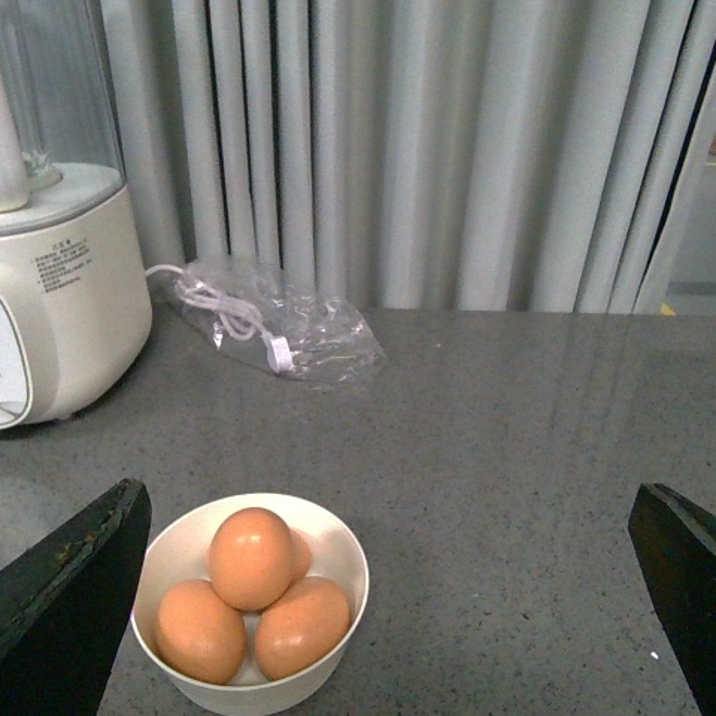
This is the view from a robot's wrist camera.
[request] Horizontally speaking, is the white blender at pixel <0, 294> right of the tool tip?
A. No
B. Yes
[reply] A. No
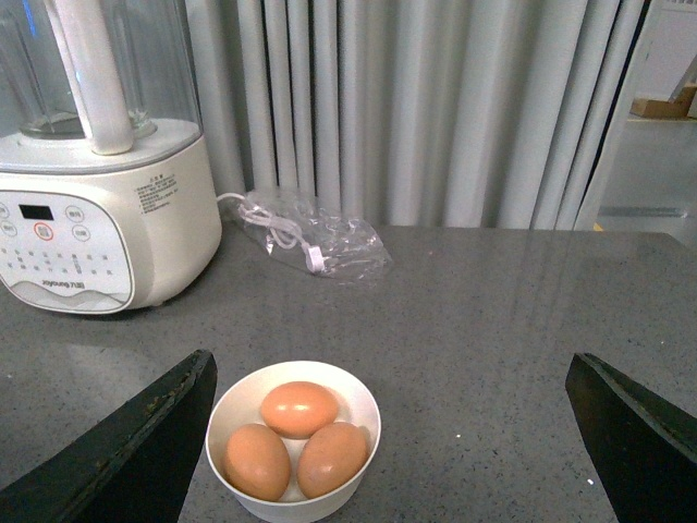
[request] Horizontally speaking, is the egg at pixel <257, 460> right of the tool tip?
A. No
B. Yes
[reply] A. No
